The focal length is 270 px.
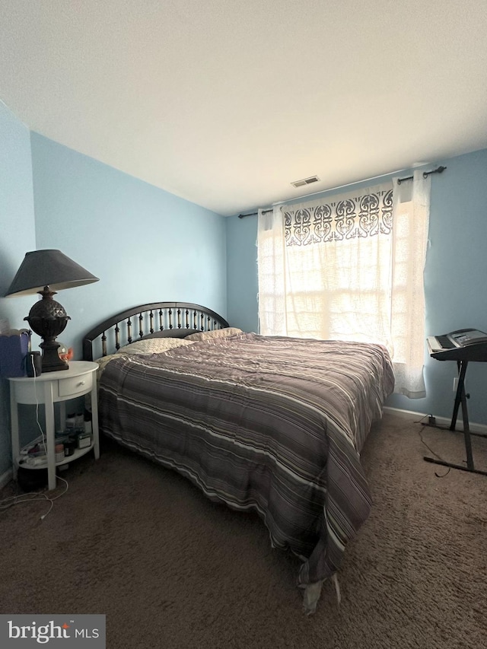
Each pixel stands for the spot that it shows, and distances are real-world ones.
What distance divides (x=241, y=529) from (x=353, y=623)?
565 millimetres

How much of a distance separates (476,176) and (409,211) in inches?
22.3

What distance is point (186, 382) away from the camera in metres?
1.68

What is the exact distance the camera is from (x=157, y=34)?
1301mm

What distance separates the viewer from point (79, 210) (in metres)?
2.29

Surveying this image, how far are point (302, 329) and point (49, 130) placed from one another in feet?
9.84

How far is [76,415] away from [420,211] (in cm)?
356

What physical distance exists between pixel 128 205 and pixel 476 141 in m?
3.15

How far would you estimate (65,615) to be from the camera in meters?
0.97

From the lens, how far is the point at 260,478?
4.24 ft

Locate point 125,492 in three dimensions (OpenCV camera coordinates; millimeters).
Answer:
(-703, 1005, 1623)

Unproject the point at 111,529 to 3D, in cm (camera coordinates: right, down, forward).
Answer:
(-66, 103, 136)

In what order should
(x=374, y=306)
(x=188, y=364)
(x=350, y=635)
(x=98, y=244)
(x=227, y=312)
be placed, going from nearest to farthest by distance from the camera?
1. (x=350, y=635)
2. (x=188, y=364)
3. (x=98, y=244)
4. (x=374, y=306)
5. (x=227, y=312)

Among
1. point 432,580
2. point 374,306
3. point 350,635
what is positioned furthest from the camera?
point 374,306

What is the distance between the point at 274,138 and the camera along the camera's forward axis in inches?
83.7

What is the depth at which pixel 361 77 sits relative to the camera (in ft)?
5.13

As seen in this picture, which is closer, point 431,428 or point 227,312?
point 431,428

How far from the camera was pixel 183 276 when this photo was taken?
336 cm

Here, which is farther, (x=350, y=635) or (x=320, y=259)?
(x=320, y=259)

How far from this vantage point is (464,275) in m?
2.54

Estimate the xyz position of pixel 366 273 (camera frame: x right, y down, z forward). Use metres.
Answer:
(1.34, -0.56, 2.96)

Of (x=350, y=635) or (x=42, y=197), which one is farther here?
(x=42, y=197)

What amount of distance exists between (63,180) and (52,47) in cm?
98
